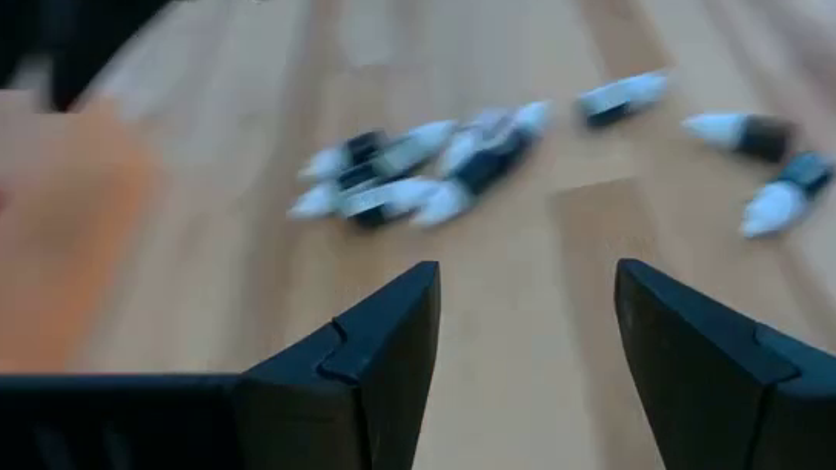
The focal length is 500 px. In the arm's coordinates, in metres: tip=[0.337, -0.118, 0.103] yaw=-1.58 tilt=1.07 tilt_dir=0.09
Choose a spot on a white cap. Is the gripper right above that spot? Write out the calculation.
White cap: at (778, 206)
Spot straight below the gripper: (564, 430)
Gap right in the image ≈ 0.100 m
Gap up in the image ≈ 0.078 m
Image right, in the arm's axes = (cos(yaw), sin(yaw)) = (cos(-1.58), sin(-1.58)) = (-0.009, -1.000)
Image up, in the arm's axes = (-sin(yaw), cos(yaw)) = (1.000, -0.009)
Move = gap right * image right + gap up * image up = 0.100 * (-0.009, -1.000) + 0.078 * (1.000, -0.009) = (0.077, -0.101) m
Target = tip + move = (0.337, -0.118) + (0.077, -0.101) = (0.414, -0.219) m
Distance to move = sqrt(0.077^2 + (-0.101)^2) = 0.127 m
Lined up (within 0.02 m)? 0.127 >= 0.02, so no
